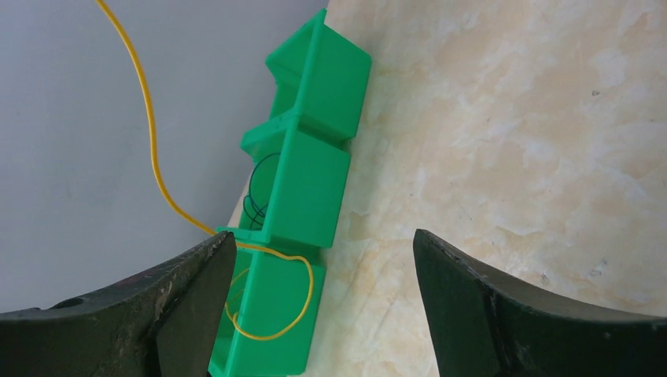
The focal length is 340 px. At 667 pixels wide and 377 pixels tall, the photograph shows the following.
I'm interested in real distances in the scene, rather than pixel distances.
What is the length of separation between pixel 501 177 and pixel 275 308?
0.695 ft

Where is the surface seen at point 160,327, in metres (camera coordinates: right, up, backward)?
(-0.043, -0.034, -0.083)

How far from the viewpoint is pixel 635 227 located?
0.521 ft

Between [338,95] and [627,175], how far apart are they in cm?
25.4

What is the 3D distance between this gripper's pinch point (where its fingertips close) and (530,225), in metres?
0.128

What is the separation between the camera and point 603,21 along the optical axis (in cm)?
19.8

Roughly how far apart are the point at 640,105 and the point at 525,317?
6.82 inches

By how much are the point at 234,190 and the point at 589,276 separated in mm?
585

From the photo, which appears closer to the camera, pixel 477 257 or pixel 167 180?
pixel 477 257

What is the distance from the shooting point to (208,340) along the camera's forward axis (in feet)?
0.379

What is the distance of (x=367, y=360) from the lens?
0.866 ft

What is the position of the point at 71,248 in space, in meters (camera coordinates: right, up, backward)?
(-0.447, -0.098, -0.572)

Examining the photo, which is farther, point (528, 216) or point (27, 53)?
point (27, 53)

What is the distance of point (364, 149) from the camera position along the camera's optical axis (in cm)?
35.1

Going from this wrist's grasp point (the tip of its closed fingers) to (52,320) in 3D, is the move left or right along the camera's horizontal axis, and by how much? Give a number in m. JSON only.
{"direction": "left", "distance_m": 0.041}

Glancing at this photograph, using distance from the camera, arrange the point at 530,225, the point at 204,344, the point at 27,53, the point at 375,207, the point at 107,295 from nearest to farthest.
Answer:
the point at 107,295 → the point at 204,344 → the point at 530,225 → the point at 375,207 → the point at 27,53

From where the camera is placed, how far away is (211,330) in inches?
4.68

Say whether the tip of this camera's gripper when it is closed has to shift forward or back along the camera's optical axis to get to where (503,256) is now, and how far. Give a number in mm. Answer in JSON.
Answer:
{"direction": "forward", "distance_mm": 56}

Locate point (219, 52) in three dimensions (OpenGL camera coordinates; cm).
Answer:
(-18.8, 22.9, -55.8)

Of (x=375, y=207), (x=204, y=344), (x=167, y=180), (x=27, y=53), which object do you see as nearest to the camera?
(x=204, y=344)

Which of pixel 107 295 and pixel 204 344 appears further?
pixel 204 344

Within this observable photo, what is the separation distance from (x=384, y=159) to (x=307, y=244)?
0.111m

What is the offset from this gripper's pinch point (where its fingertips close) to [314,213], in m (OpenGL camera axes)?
(-0.015, -0.001, -0.183)

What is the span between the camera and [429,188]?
0.266 metres

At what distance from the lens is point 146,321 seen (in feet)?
0.253

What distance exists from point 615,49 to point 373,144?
0.645 feet

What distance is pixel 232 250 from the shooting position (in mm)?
143
